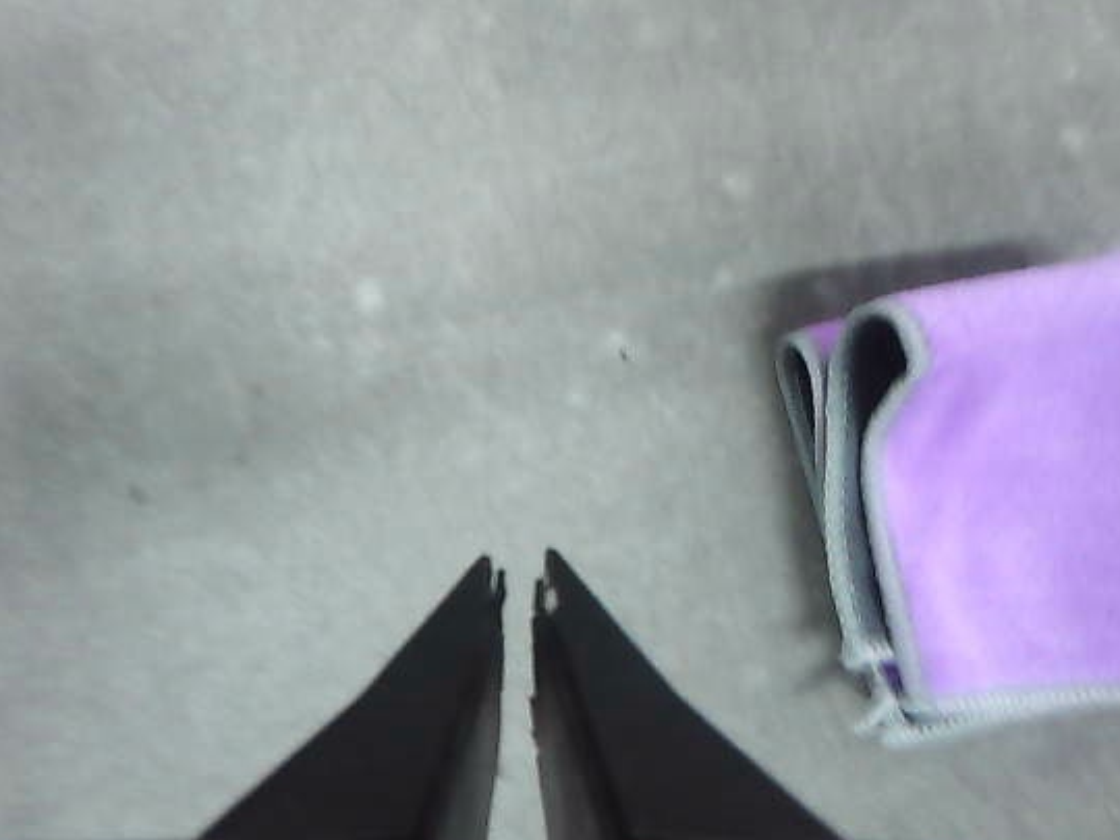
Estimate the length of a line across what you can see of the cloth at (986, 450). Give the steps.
True size ≈ 13.6 cm
Opposite edges: (957, 283), (1033, 714)
Size in the image = √((1033 − 957)² + (714 − 283)²) = 438 px
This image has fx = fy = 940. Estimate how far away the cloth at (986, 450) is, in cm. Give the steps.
Depth = focal length × true size / size in the image = 940 × 13.6 / 438 = 29.2 cm
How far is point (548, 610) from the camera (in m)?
0.108
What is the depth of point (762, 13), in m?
0.328
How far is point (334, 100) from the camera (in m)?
0.299
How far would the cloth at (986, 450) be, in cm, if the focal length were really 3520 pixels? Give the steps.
Depth = focal length × true size / size in the image = 3520 × 13.6 / 438 = 109.3 cm
